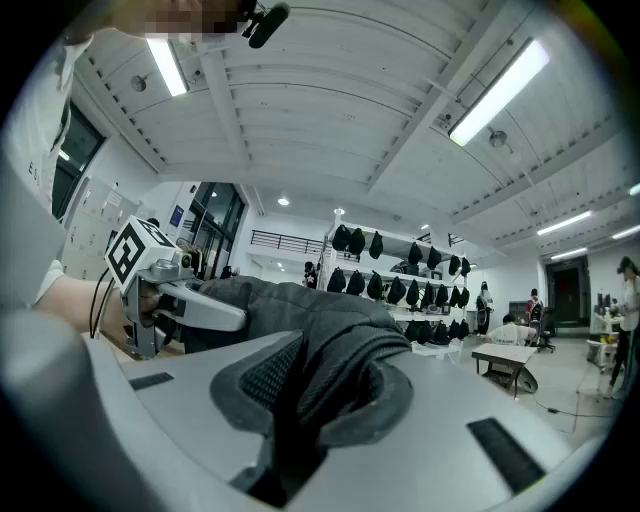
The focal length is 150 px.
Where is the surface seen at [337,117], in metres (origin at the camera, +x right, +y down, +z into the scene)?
(0.213, -1.505, 1.274)

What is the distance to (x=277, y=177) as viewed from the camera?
214.2 cm

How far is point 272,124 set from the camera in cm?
141.1

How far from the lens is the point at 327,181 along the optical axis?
226.2 cm

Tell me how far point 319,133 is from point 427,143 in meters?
1.297

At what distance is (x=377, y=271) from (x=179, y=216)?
4.136 m

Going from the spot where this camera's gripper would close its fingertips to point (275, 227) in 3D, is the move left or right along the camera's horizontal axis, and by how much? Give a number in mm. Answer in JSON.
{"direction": "left", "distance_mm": 1969}

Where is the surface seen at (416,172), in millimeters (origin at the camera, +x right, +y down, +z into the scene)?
(1414, -1214, 1770)

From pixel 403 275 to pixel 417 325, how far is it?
53.8cm

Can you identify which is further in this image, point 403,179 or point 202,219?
point 202,219

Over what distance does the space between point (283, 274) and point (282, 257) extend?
1.157 meters

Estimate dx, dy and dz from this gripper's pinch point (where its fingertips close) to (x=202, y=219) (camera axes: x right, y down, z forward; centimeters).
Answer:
(-354.4, -121.6, 381.9)

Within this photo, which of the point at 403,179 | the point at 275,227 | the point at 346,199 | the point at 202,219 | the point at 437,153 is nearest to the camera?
the point at 437,153

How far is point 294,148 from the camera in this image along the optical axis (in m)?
1.772

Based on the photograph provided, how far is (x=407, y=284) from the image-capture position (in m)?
1.570

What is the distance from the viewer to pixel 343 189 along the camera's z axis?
2299 mm

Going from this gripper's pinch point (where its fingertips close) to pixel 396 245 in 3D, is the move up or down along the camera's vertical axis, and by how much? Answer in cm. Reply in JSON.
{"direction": "up", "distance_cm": 19.9}

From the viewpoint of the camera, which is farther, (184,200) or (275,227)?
(275,227)

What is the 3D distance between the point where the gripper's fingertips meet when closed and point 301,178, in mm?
2470

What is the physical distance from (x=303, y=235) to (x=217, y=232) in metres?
3.628

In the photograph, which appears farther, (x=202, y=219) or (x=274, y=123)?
(x=202, y=219)

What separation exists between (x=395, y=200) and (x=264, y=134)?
7.699 ft

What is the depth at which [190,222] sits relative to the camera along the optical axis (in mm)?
3538

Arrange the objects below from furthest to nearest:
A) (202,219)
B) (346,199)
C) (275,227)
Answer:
(275,227) → (202,219) → (346,199)

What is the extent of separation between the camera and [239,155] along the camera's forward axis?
169.8cm

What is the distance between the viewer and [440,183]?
5.935 ft

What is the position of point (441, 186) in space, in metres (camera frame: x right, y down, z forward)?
(1.946, -1.113, 1.854)
